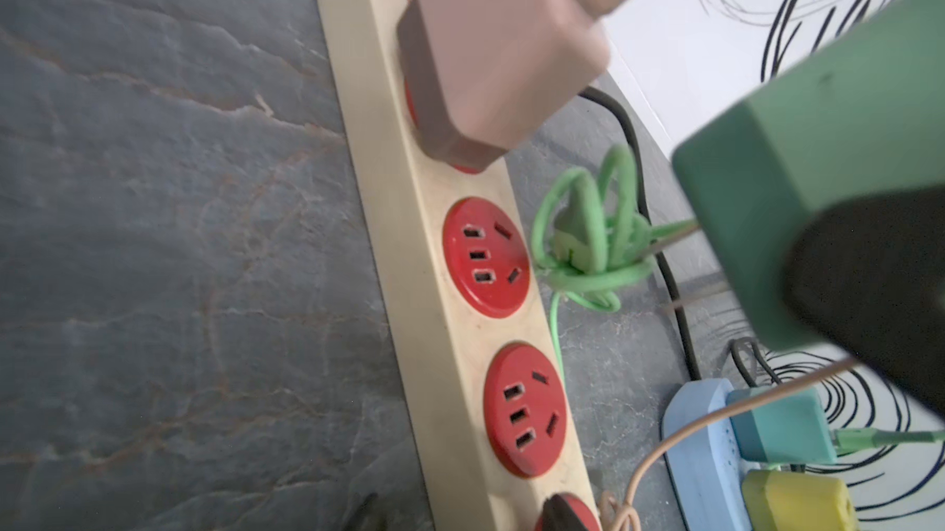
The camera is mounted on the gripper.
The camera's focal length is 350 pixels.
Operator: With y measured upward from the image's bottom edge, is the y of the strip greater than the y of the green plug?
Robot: no
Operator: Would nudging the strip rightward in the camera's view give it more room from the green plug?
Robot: no
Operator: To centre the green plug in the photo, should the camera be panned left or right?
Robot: right
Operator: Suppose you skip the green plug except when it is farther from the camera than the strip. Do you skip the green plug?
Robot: yes
